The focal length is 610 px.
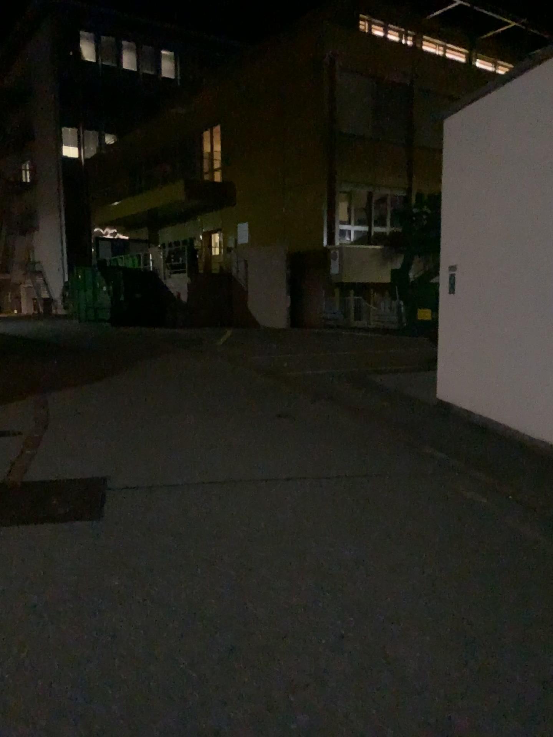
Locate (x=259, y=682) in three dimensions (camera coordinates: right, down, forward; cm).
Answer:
(-6, 119, 224)

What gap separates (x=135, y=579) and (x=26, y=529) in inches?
37.6

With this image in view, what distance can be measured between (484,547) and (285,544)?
1.13 m

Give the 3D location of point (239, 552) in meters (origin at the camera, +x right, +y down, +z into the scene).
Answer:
(-0.20, 1.04, 3.29)

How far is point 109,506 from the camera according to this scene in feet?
12.7

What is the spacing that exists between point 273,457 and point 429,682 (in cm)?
274

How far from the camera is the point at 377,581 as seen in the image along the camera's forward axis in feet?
9.92

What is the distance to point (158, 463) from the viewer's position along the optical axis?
15.5 feet

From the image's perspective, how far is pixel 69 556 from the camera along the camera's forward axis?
10.5 ft

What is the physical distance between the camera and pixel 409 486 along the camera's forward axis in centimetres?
439

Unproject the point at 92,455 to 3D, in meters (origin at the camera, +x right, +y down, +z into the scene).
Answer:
(-1.49, 0.77, 4.94)

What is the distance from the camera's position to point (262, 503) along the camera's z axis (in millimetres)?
3996

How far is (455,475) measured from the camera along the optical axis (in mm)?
4652

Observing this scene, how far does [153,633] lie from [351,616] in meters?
0.86

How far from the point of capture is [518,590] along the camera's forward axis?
299cm

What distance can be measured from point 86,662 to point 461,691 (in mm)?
1408

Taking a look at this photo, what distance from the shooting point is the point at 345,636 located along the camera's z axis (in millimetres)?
2539
